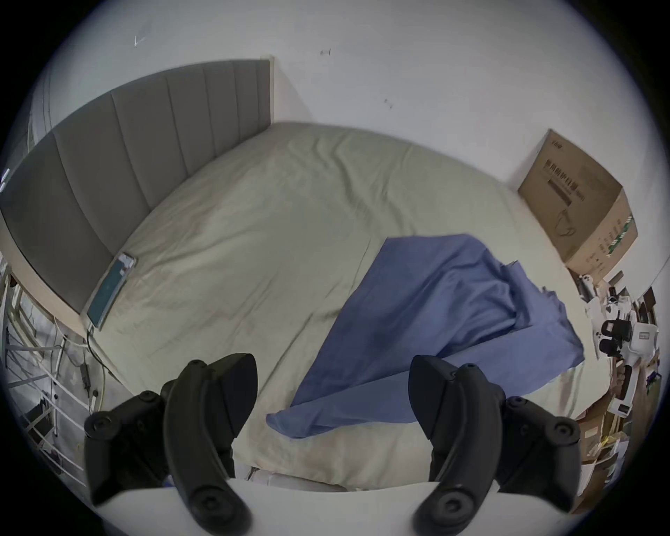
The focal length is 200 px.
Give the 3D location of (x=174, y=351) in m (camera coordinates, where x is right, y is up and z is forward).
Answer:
(-0.216, -0.111, 0.194)

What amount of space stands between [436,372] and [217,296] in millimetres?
282

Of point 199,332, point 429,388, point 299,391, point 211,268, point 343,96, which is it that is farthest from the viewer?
point 343,96

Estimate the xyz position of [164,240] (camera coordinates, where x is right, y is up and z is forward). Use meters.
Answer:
(-0.345, 0.057, 0.303)

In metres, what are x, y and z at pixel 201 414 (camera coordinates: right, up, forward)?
(-0.044, -0.048, 0.043)

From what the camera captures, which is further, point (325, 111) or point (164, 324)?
point (325, 111)

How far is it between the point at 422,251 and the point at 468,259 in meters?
0.108

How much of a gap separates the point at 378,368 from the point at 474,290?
225 mm

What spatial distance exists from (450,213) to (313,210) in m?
0.353

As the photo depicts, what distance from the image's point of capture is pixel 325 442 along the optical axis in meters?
0.166

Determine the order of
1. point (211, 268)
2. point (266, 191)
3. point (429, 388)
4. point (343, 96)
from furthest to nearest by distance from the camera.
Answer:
point (343, 96) > point (266, 191) > point (211, 268) > point (429, 388)

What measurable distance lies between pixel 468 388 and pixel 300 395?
19.1cm

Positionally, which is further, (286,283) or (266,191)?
(266,191)

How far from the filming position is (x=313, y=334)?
24.2 centimetres

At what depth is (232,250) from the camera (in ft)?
1.006

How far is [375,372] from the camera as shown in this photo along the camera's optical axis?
0.212m

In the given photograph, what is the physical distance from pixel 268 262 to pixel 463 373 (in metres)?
0.288

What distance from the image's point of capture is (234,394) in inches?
2.82

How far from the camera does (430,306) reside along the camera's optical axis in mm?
271

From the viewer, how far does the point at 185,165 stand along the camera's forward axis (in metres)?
0.424

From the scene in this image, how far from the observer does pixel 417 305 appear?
27.6 cm

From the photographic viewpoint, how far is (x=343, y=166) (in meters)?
0.520

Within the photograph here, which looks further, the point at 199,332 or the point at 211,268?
the point at 211,268
